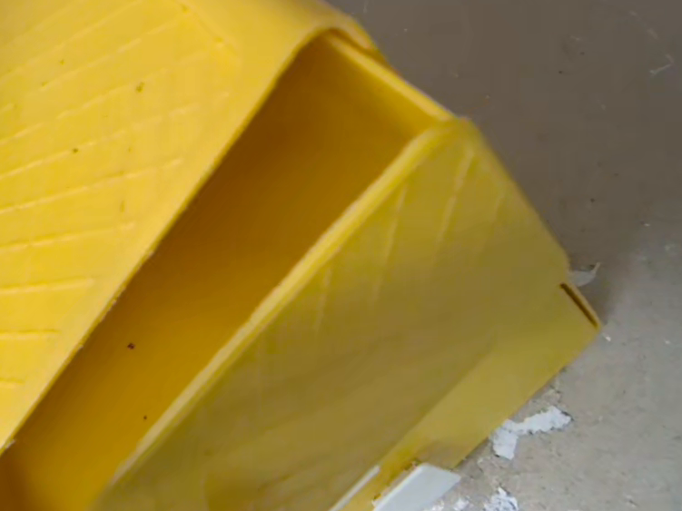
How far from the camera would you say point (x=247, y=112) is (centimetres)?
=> 9.7
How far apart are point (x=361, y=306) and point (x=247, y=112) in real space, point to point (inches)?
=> 1.4
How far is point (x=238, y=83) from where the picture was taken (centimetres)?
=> 10.0
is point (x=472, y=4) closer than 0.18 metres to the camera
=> nope
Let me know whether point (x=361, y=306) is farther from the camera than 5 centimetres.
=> yep
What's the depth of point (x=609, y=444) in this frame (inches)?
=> 10.7
